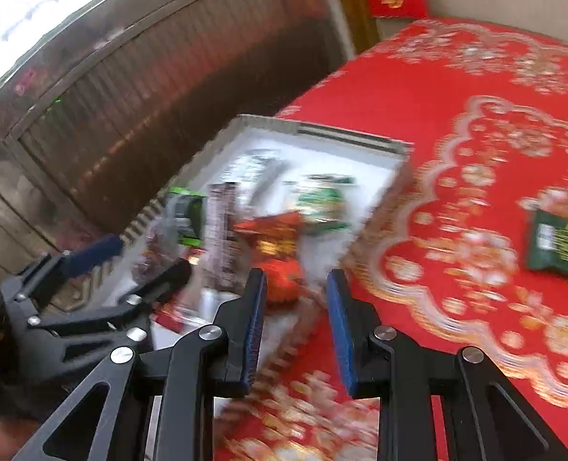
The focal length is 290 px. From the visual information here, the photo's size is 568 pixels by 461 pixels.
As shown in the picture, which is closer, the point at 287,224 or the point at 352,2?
the point at 287,224

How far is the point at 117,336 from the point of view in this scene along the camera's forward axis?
108mm

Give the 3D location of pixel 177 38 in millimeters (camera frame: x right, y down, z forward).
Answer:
(-197, -342, 423)

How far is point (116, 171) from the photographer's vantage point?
479mm

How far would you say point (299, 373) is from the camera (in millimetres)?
183

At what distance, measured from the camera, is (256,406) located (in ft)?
0.58

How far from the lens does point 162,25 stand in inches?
15.39

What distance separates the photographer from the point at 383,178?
247mm

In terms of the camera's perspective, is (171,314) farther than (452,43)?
No

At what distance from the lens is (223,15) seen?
17.57 inches

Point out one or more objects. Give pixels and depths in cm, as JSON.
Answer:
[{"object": "red tablecloth", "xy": [489, 97], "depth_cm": 25.8}]

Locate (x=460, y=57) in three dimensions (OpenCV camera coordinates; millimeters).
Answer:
(265, -257, 326)

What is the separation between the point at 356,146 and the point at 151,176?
1.402 ft

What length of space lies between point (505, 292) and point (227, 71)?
22.67 inches

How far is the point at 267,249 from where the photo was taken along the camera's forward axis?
19.8 centimetres

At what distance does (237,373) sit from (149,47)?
0.53 m

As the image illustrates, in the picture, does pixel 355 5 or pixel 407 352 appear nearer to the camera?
pixel 407 352

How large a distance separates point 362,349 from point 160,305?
110mm
